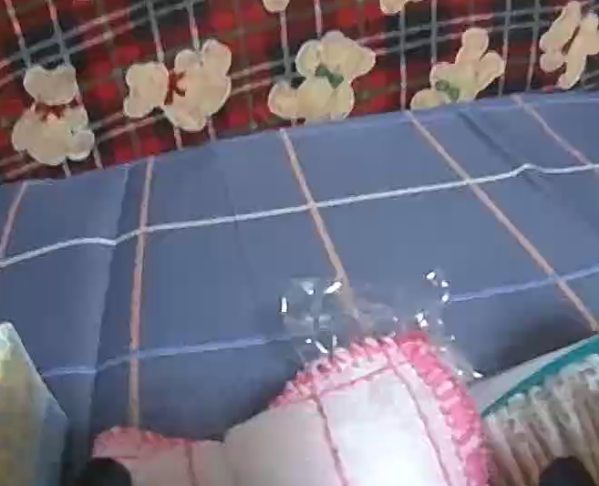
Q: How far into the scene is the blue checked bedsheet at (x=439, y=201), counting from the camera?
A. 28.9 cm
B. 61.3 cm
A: A.
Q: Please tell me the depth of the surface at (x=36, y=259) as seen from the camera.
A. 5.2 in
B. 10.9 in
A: B.
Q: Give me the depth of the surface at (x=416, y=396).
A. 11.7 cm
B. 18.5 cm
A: A.
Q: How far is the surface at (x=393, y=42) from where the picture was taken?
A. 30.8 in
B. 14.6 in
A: B.
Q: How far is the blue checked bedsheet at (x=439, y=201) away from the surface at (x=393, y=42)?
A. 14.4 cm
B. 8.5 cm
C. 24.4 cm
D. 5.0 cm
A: A.
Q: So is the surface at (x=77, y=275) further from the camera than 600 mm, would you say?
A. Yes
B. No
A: B.
